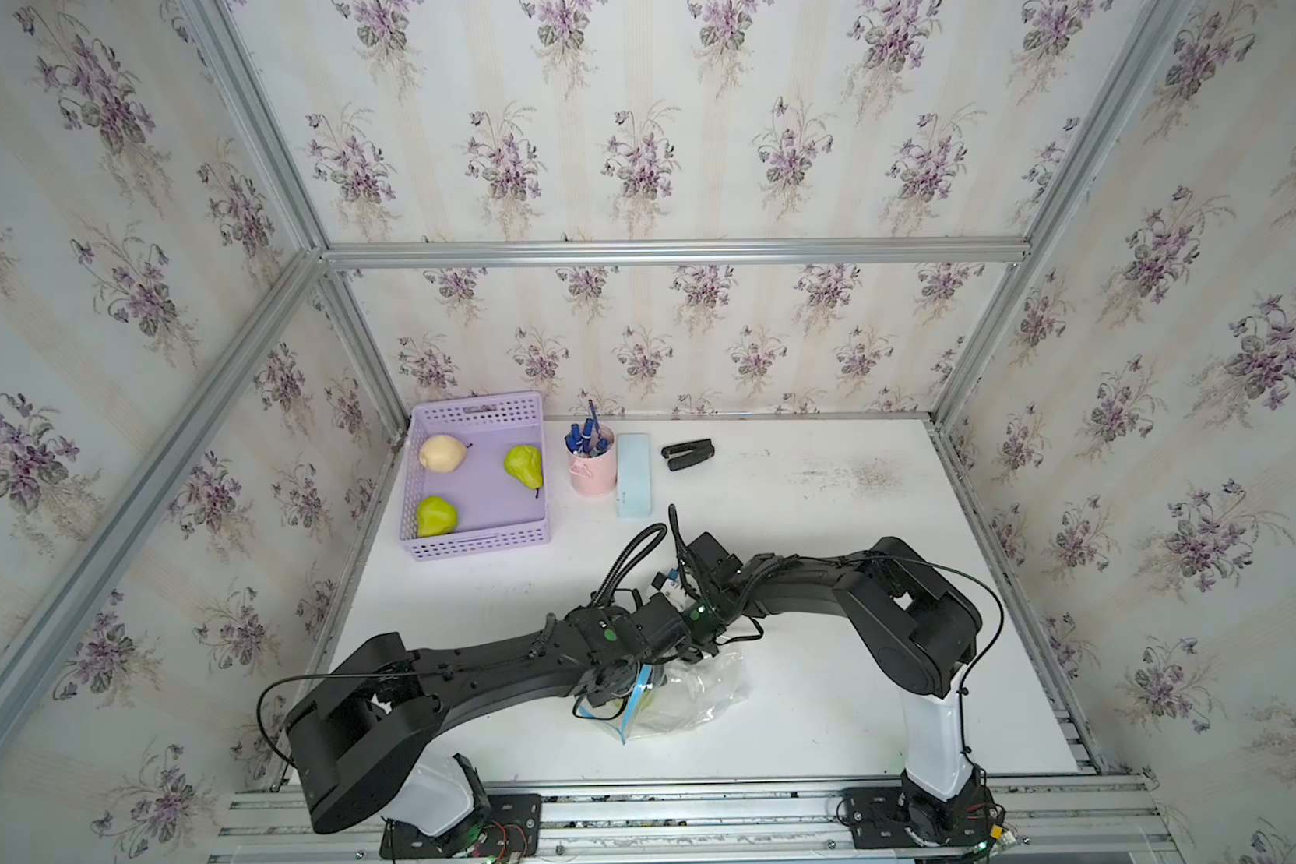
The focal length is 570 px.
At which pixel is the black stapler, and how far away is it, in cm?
(688, 453), 113.4 cm
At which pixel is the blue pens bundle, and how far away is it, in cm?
(589, 439), 107.4 cm
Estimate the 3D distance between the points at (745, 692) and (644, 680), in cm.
22.4
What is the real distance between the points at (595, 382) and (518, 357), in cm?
16.4
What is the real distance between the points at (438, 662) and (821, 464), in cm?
87.6
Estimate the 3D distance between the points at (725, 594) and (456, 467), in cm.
62.8
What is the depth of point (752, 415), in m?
1.269
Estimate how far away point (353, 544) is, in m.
1.079
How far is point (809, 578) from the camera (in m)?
0.616
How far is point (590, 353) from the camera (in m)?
1.154
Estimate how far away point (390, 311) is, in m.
1.062
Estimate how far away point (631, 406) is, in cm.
124.8
